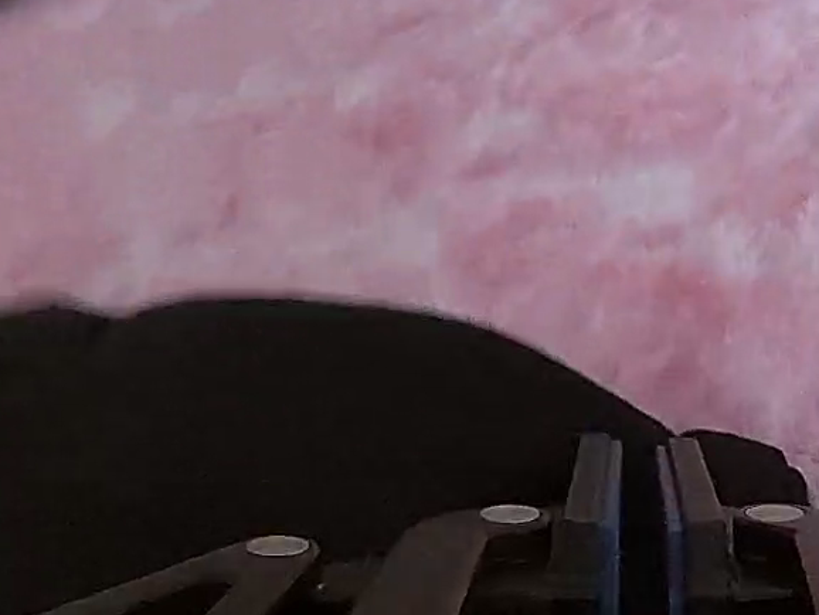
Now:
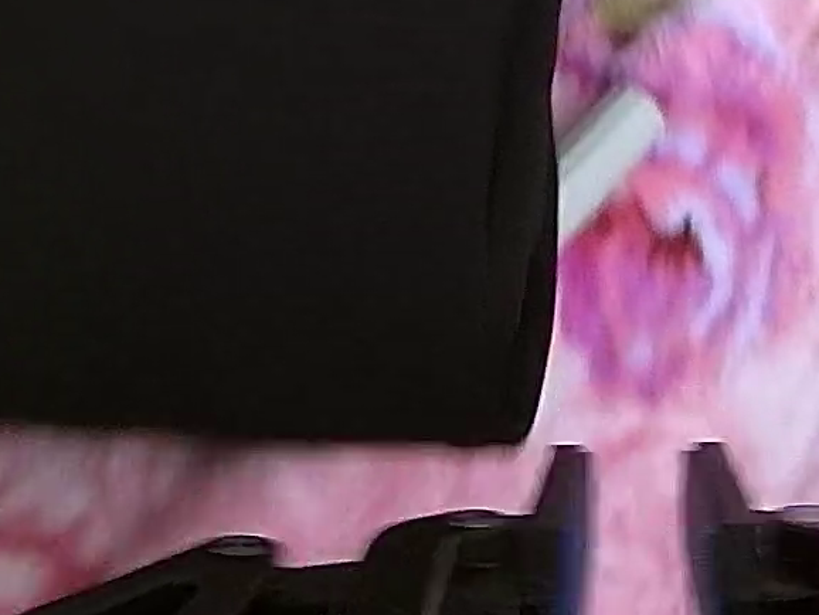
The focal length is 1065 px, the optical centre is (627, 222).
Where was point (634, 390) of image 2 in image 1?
out of view
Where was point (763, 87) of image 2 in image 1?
out of view
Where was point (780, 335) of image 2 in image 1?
out of view
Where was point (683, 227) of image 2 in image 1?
out of view
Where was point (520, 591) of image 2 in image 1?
on the gripper
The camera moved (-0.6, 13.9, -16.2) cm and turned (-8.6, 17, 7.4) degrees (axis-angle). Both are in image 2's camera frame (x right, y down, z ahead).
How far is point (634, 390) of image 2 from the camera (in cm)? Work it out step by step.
Same point in image 1: out of view, so can't triangulate
Depth by eye ≈ 29.0 cm
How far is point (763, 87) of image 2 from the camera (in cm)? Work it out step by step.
Same point in image 1: out of view, so can't triangulate
Depth by eye ≈ 28.9 cm
